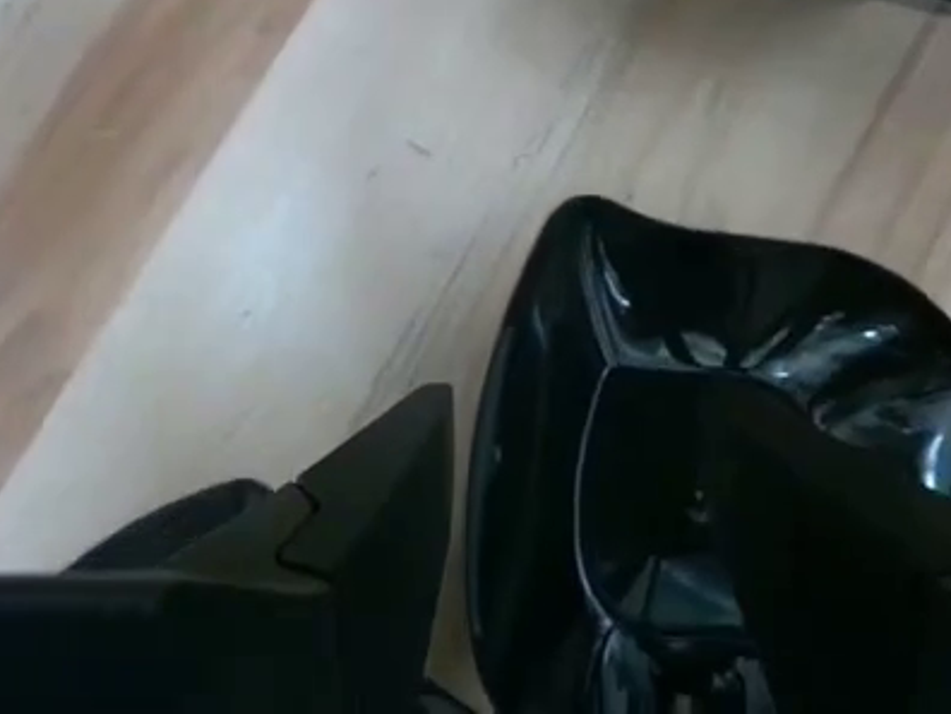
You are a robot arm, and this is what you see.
distance gripper fingertips→the small black dish at (603, 609) (centimeters)?
3
